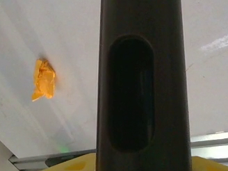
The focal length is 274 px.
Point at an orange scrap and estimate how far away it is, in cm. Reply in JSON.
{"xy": [42, 79], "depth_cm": 35.8}
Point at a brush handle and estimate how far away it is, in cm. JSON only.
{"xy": [141, 79], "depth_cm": 7.3}
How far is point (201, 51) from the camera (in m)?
0.237
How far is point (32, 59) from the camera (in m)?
0.373
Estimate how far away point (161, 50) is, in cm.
6.9
